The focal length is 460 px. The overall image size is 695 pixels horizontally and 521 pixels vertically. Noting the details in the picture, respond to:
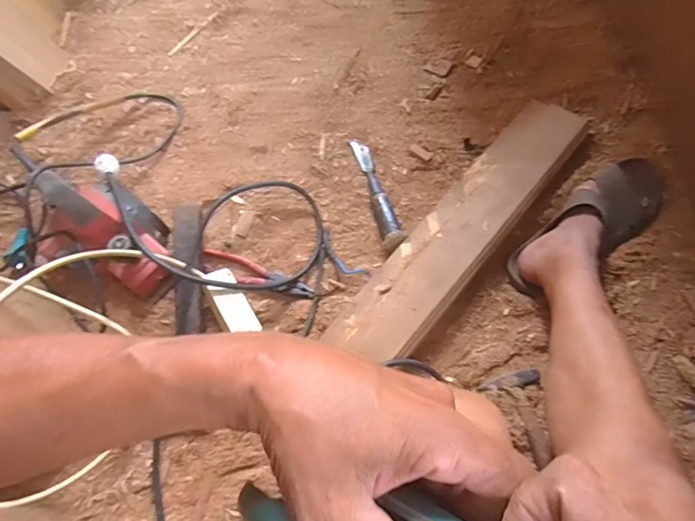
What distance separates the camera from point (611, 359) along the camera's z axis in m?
0.483

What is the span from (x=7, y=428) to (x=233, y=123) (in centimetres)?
76.3

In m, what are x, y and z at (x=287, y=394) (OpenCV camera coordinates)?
(-0.026, 0.058, 0.204)

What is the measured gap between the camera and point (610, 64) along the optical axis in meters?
0.817

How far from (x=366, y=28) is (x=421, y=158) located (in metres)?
0.387

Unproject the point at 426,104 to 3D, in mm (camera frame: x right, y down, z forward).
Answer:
(156, -306, 903)

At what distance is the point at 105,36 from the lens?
3.440 feet

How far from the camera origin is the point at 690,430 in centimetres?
60.3

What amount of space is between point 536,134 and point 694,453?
1.724 ft

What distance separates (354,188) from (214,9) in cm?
59.1

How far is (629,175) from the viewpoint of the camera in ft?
2.325

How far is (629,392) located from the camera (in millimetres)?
442

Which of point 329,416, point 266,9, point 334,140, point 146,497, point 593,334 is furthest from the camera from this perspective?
point 266,9

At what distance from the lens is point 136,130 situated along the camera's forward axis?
3.022ft

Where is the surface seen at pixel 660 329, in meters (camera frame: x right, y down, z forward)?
(0.458, 0.101, 0.654)

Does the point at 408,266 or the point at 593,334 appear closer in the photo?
the point at 593,334

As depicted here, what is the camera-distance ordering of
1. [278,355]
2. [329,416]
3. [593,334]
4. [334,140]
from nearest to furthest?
[329,416] → [278,355] → [593,334] → [334,140]

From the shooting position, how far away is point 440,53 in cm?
94.9

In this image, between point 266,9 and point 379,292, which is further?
point 266,9

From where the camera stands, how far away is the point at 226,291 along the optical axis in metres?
0.691

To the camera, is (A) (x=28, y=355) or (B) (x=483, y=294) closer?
(A) (x=28, y=355)

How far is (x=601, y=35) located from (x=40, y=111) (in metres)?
1.081

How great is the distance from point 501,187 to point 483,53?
14.03 inches
